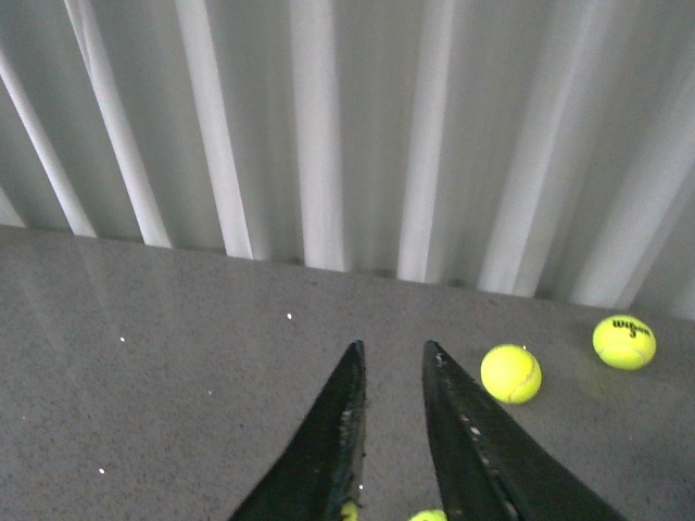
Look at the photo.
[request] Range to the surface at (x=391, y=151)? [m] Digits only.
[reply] 0.586
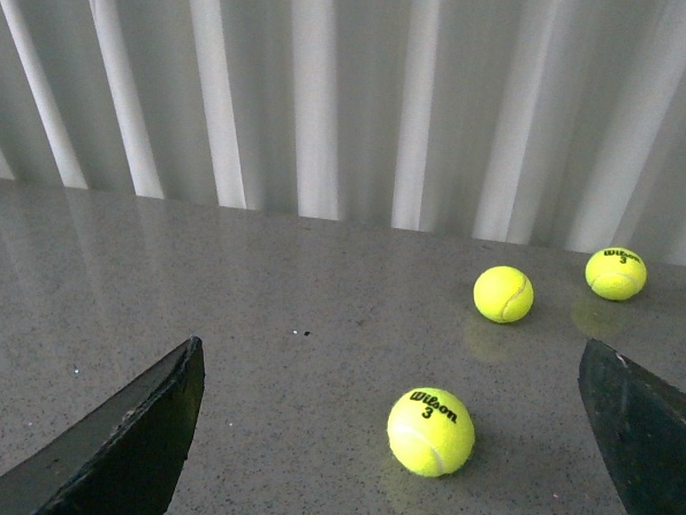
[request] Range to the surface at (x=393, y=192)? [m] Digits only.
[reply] 0.718
